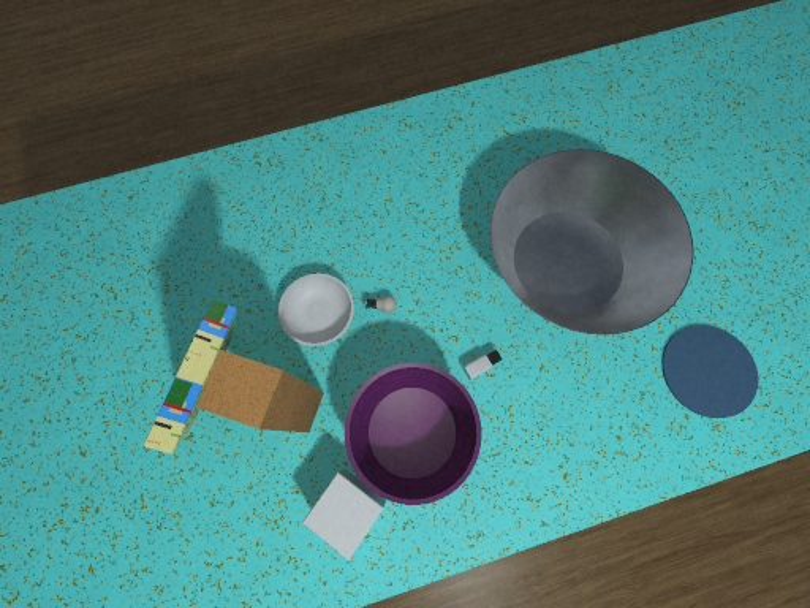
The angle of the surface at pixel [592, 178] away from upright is 29 degrees.
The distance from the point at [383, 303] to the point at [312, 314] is 82 mm.
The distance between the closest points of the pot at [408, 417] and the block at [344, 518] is 9 mm.
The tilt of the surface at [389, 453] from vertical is 90 degrees.
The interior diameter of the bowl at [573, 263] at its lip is 200 mm.
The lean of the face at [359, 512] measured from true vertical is 90 degrees.
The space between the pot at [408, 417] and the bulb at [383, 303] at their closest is 76 mm.
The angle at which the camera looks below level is 73 degrees.
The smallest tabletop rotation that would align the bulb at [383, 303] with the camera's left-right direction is 3 degrees.
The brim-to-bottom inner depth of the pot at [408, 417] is 60 mm.
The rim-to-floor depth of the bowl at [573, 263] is 67 mm.
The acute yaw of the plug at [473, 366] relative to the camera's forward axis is 62 degrees.
